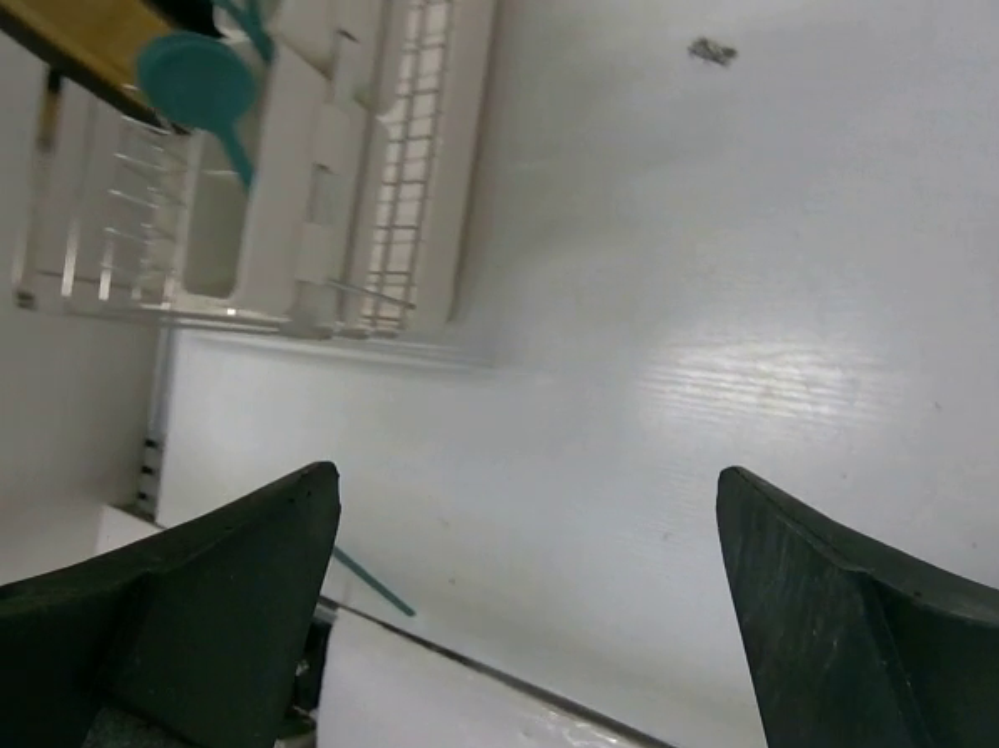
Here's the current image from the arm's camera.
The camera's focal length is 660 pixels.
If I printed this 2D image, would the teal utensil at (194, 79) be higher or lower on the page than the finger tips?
higher
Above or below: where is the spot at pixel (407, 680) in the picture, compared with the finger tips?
below
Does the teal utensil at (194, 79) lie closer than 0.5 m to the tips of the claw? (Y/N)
Y
